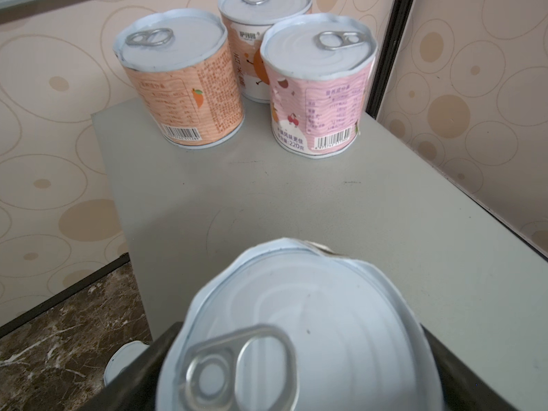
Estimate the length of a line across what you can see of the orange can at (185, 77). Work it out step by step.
Actual size: about 6.8 cm
Edge pixels: (143, 102), (230, 51)
Apparent size = sqrt((230 - 143)^2 + (102 - 51)^2) = 101 px
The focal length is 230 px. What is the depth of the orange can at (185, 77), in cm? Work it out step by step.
Depth = focal length * actual size / apparent size = 230 * 6.8 / 101 = 15.5 cm
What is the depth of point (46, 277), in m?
0.464
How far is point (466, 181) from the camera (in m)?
0.628
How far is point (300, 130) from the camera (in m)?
0.165
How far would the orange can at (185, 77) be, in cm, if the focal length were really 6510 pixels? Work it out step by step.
Depth = focal length * actual size / apparent size = 6510 * 6.8 / 101 = 438.3 cm
